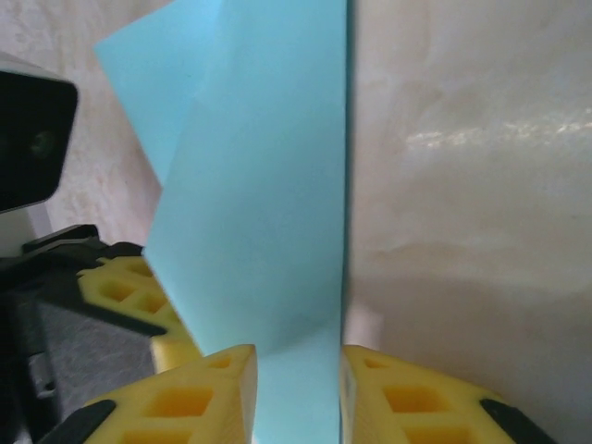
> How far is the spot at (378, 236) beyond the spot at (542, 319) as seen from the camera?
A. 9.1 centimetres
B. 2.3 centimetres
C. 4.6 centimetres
B.
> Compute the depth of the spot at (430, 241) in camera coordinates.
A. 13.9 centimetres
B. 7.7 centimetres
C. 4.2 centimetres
B.
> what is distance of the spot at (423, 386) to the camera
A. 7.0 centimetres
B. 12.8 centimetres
A.
